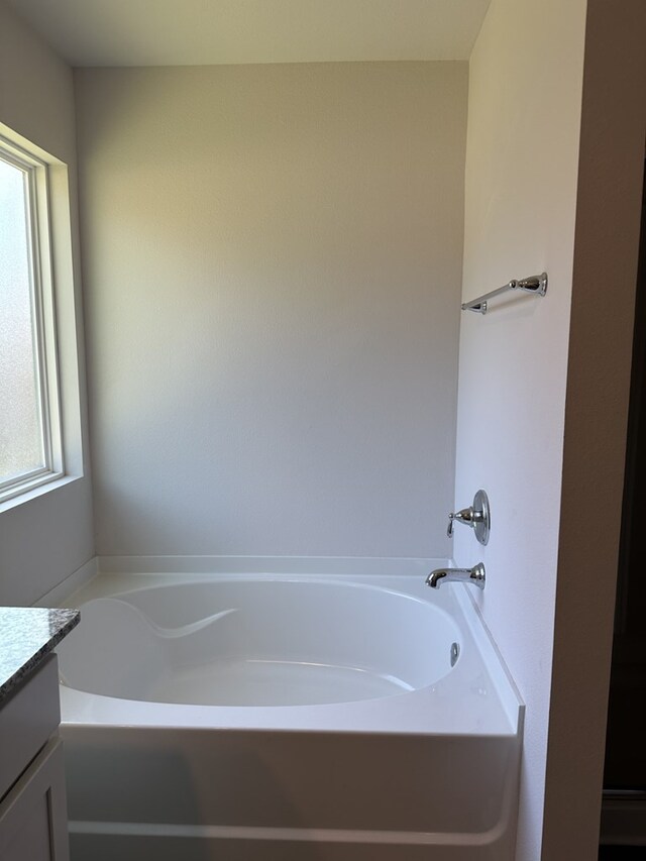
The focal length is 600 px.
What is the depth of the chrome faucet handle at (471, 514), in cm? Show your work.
Endpoints: (482, 489), (482, 546)
Actual span ≈ 17.1 cm
Apparent span = 546 − 489 = 57 px
Depth = focal length × actual span ÷ apparent span = 600 × 17.1 ÷ 57 = 180.0 cm
